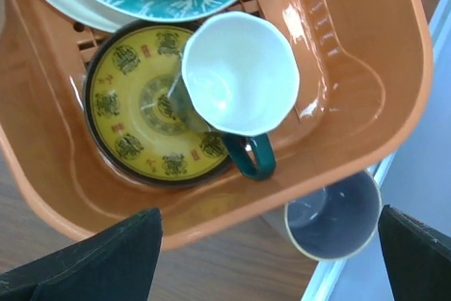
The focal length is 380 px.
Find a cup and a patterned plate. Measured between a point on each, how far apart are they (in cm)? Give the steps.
Cup: pixel (259, 76), depth ≈ 27.6 cm
Patterned plate: pixel (137, 130), depth ≈ 33.6 cm
Difference in the image plane ≈ 11.6 cm
Depth difference = 33.6 − 27.6 = 6.0 cm
Distance = √(difference in the image plane² + depth difference²) = √(11.6² + 6.0²) = 13.1 cm
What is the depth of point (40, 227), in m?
0.359
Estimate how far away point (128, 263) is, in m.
0.115
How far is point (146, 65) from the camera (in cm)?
33.7
